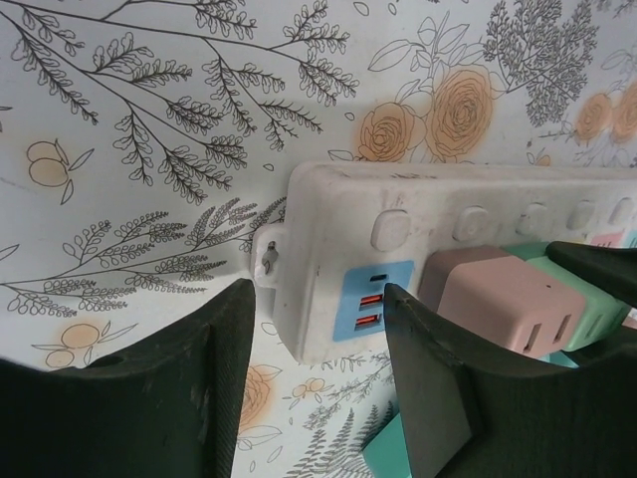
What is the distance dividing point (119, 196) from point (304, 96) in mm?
72

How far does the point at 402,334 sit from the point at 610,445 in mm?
76

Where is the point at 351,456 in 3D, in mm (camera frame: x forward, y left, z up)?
(259, -25, -145)

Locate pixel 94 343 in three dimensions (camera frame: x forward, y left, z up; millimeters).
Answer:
(143, 81, -38)

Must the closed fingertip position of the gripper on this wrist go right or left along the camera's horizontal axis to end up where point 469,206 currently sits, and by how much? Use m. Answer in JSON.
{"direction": "right", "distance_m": 0.061}

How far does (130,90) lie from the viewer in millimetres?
115

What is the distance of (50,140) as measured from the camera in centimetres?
11.1

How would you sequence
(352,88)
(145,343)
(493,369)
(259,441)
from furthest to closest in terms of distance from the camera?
(259,441)
(352,88)
(145,343)
(493,369)

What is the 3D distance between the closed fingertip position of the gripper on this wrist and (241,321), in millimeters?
35

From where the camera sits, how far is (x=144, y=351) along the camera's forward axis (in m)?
0.080

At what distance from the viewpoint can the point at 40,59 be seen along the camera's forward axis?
102 mm

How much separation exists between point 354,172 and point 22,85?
10.1 cm

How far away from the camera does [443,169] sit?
0.169m

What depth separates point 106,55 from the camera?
0.356 ft

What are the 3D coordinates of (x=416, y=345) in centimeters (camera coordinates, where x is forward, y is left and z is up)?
(9.6, -2.5, -2.6)

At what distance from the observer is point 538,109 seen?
20.0cm

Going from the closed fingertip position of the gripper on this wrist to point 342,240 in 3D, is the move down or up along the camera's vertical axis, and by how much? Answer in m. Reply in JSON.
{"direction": "up", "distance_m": 0.019}

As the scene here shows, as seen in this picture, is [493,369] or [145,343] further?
[145,343]

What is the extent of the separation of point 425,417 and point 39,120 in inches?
5.02

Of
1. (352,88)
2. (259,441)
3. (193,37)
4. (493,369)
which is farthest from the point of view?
(259,441)

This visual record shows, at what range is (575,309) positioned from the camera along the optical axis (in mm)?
139

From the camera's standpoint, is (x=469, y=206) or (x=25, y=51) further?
(x=469, y=206)

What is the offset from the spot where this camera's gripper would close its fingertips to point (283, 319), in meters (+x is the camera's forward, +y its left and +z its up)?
(0.012, 0.014, -0.014)

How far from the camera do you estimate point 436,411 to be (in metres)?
0.079

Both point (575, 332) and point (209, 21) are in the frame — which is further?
point (575, 332)

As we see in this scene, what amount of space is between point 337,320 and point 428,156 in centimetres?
8.6

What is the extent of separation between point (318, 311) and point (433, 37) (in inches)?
4.59
